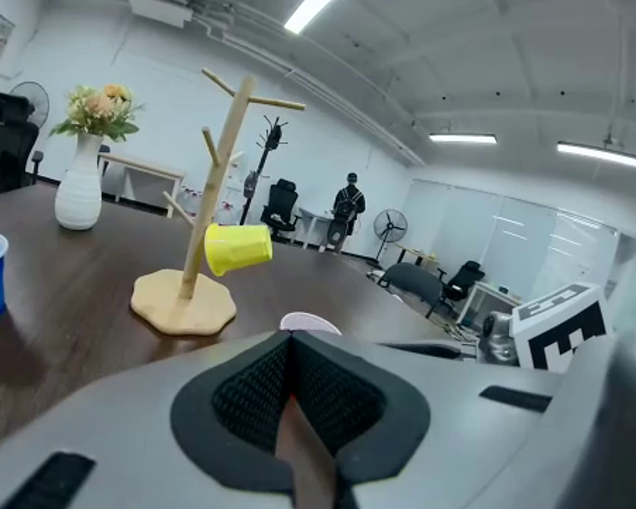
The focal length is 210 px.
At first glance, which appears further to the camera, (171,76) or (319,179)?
(319,179)

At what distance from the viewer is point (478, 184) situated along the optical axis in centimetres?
364.8

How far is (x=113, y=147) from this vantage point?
190.6cm

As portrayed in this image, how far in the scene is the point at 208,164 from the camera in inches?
107.63

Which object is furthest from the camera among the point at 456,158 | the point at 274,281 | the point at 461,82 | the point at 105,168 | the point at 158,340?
the point at 456,158

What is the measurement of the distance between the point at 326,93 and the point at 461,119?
2.717 meters

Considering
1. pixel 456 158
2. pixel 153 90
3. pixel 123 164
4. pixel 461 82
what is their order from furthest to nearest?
1. pixel 456 158
2. pixel 461 82
3. pixel 153 90
4. pixel 123 164

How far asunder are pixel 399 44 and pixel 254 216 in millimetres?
3605

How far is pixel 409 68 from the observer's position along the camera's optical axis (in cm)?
266.7

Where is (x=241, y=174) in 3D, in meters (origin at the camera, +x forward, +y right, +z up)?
(3.043, -1.186, 1.261)

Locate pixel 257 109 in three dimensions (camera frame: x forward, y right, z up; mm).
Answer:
(2784, -908, 2283)

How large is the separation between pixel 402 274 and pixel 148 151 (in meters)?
3.443

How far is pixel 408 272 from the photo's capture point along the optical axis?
1.540 meters

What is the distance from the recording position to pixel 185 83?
2.090m

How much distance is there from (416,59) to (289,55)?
6.670 ft

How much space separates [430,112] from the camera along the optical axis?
3481 mm

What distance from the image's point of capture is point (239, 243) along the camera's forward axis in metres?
0.248

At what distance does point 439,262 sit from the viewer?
402.2 cm

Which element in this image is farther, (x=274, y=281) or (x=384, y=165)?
(x=384, y=165)

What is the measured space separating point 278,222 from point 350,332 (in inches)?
115.61

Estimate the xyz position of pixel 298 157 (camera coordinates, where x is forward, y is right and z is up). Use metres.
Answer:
(3.438, -0.316, 1.687)

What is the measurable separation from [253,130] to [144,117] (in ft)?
5.441

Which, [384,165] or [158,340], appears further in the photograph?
[384,165]
